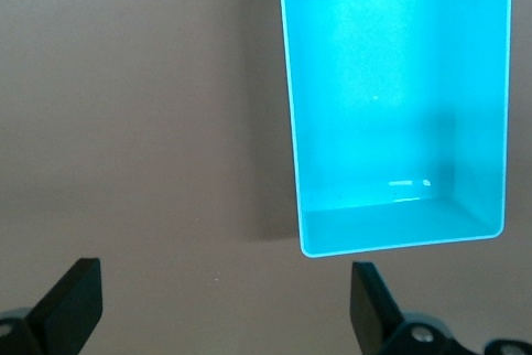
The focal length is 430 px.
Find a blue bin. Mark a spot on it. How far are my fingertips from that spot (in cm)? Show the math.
Where the fingertips would meet: at (230, 269), depth: about 16.4 cm
Blue bin: at (399, 45), depth: about 55.1 cm
Forward = object depth - fingertip depth = 55.1 - 16.4 = 38.7 cm
Right of the fingertips: about 19.3 cm
Down from the fingertips: about -14.8 cm
Total distance = sqrt(forward^2 + right^2 + down^2) = sqrt(38.7^2 + 19.3^2 + (-14.8)^2) = 45.7 cm
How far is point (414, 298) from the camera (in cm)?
62.8
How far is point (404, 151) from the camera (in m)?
0.581
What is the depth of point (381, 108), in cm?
56.7
